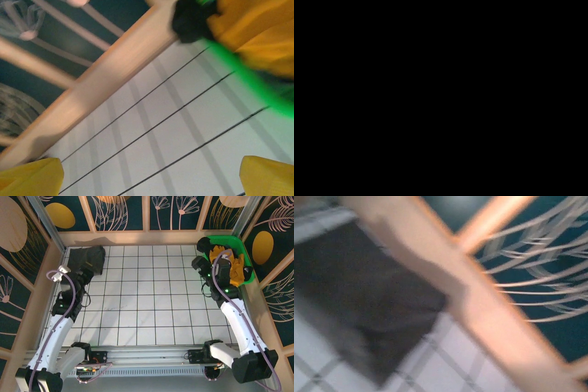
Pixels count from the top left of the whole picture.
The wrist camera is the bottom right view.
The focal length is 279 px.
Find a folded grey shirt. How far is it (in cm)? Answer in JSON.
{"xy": [359, 297], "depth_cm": 38.7}
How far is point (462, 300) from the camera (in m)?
0.57
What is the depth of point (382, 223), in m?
0.54
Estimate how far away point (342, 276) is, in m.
0.40
